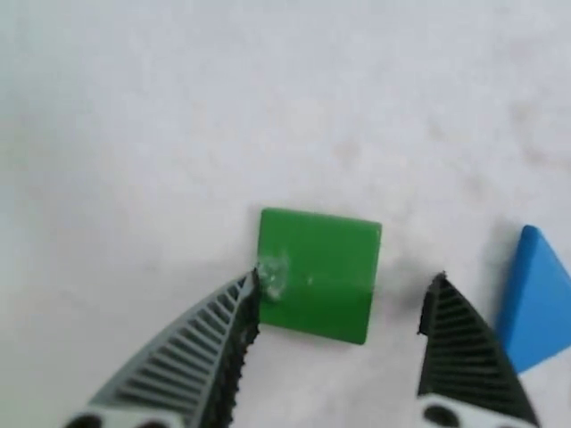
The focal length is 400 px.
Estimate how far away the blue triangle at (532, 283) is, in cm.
11.1
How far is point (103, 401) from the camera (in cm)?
7.8
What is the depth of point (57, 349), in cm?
13.9
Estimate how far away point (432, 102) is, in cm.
11.9
